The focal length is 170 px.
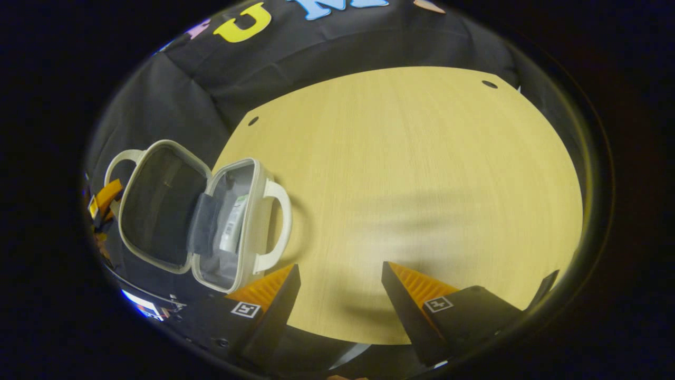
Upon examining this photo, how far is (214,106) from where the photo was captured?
2.291ft

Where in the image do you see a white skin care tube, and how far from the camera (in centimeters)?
[232, 224], 30.5 centimeters

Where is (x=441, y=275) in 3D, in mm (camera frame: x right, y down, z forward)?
(138, 122, 170)

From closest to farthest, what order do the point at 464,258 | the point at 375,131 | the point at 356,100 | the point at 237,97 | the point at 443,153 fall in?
the point at 464,258, the point at 443,153, the point at 375,131, the point at 356,100, the point at 237,97

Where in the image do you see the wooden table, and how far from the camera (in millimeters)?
(411, 184), 236 millimeters

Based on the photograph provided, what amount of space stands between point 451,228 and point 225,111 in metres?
1.205

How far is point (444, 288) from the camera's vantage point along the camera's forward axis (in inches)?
3.12

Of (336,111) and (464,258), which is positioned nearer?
(464,258)

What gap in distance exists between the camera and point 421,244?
19.9 cm

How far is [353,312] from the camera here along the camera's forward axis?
18.8 cm

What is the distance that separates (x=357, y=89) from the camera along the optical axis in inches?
15.23

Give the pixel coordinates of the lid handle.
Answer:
(118, 158)

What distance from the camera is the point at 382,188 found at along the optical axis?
0.825 ft

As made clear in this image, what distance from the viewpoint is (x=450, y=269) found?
16.7cm

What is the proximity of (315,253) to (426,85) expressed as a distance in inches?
19.69

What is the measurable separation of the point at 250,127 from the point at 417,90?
566mm

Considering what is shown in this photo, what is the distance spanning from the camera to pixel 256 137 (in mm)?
469

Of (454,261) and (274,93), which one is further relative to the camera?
(274,93)

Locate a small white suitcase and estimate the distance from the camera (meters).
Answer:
[253,211], 0.236 meters

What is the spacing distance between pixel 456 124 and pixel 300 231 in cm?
36.3

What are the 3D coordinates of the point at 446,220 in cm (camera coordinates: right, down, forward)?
(14.9, 4.1, 19.6)
